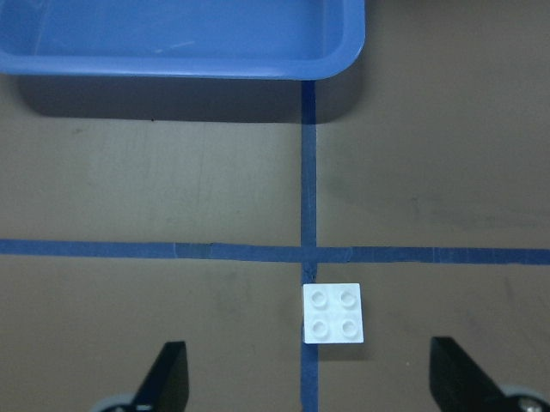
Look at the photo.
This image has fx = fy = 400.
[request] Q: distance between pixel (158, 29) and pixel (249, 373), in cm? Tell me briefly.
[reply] distance from pixel (158, 29) to pixel (249, 373) is roughly 25.1 cm
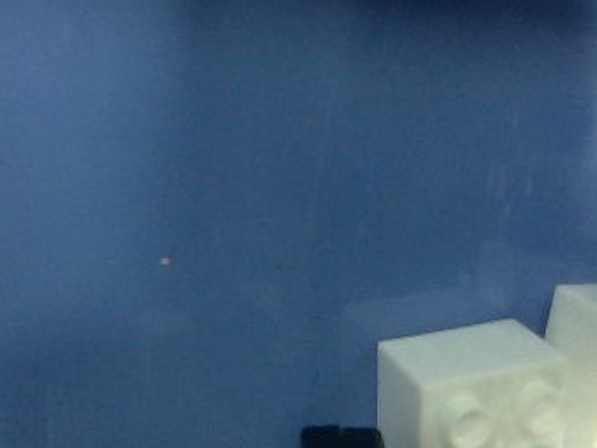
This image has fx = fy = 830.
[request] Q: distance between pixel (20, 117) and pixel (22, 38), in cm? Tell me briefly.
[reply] distance from pixel (20, 117) to pixel (22, 38) is roughly 1.3 cm
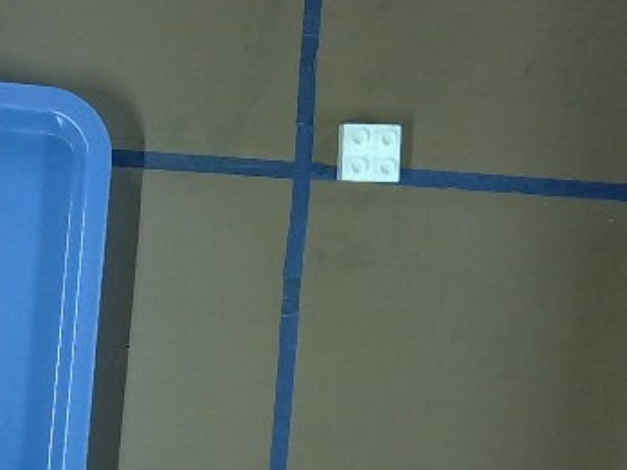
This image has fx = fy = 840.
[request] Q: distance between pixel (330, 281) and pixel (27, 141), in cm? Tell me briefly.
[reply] distance from pixel (330, 281) to pixel (27, 141) is roughly 19.2 cm
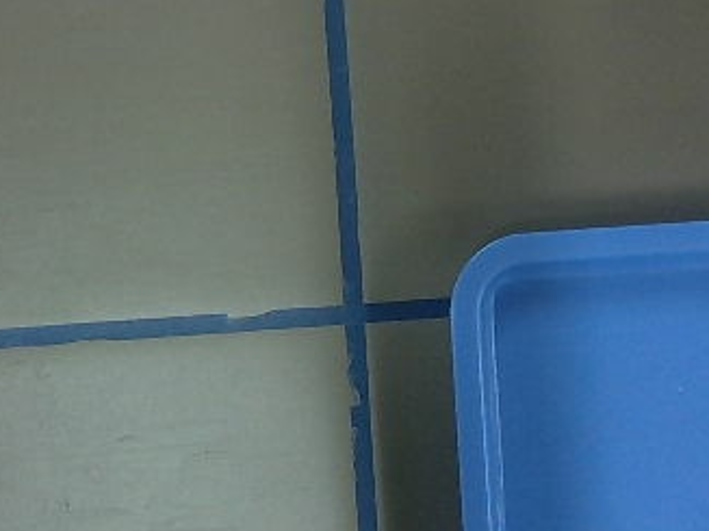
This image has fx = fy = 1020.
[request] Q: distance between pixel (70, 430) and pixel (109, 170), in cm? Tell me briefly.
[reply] distance from pixel (70, 430) to pixel (109, 170) is roughly 13.4 cm
